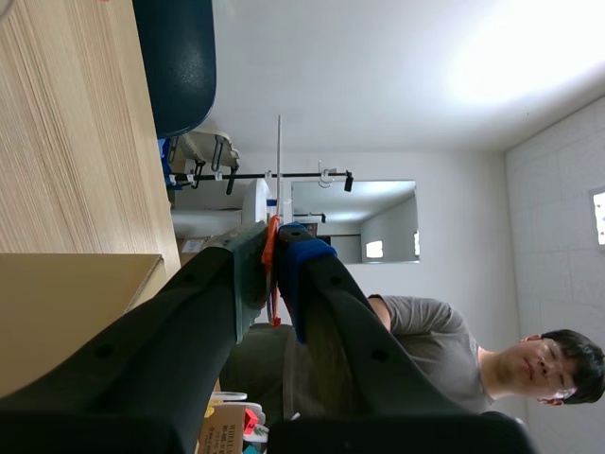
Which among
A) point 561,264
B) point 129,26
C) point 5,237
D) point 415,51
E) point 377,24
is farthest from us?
point 561,264

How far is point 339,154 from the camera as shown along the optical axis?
8.411 ft

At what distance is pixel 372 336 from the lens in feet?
0.228

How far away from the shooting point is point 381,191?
266.3 centimetres

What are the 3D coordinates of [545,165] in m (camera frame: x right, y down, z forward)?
(1.406, -0.347, 2.163)

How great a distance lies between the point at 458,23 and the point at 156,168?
4.146ft

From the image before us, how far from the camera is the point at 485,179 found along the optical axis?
254.1 centimetres

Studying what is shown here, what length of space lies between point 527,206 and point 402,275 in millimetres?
908

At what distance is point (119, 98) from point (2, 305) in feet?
0.927

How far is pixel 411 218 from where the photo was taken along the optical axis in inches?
102.02

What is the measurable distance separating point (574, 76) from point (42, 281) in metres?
2.050

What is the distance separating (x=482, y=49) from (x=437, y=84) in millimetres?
273

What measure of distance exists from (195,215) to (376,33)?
59.26 inches

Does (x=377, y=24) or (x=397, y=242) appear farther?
(x=397, y=242)

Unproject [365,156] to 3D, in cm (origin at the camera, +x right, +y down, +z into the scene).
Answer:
(39.4, -47.1, 256.1)

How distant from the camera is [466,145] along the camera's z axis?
243.2cm

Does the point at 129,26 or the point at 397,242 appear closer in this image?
the point at 129,26

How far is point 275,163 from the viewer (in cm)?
254.0

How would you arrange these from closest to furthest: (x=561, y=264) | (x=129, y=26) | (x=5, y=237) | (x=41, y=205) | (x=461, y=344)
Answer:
(x=5, y=237) < (x=41, y=205) < (x=129, y=26) < (x=461, y=344) < (x=561, y=264)

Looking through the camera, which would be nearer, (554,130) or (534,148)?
(554,130)

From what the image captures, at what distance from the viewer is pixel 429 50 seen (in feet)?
4.736

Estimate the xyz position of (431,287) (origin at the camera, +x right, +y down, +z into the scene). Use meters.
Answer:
(0.830, 0.421, 2.486)

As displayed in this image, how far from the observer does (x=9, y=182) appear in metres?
0.230
